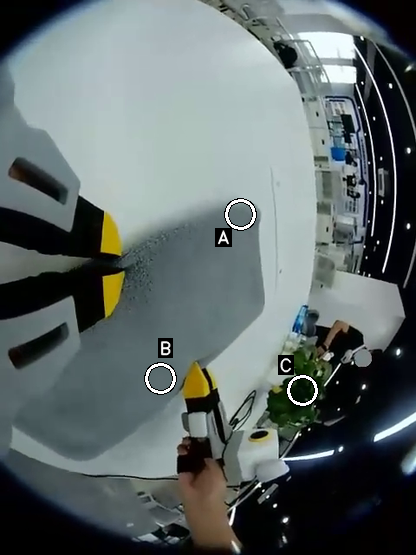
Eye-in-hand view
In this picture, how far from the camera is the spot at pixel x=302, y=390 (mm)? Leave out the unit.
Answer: 518
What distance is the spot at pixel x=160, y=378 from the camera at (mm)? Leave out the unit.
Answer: 163
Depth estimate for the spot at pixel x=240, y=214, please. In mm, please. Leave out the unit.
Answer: 225
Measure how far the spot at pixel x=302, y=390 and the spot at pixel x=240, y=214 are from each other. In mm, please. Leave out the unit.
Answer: 684
